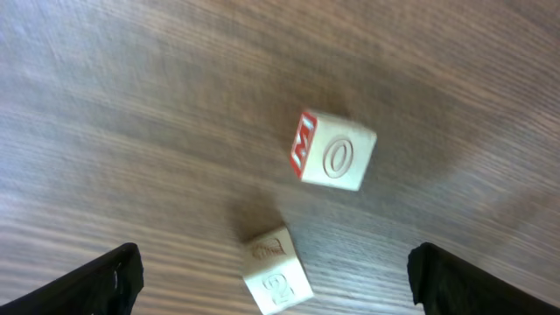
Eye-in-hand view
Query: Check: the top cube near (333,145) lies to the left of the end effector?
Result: Nope
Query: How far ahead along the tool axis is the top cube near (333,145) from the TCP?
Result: For the fingertips to be even with the top cube near (333,145), the arm must advance 5 centimeters.
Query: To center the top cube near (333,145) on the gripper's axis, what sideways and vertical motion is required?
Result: To line the gripper up with the top cube near (333,145) in its own frame, it should move 2 centimeters right and 2 centimeters up.
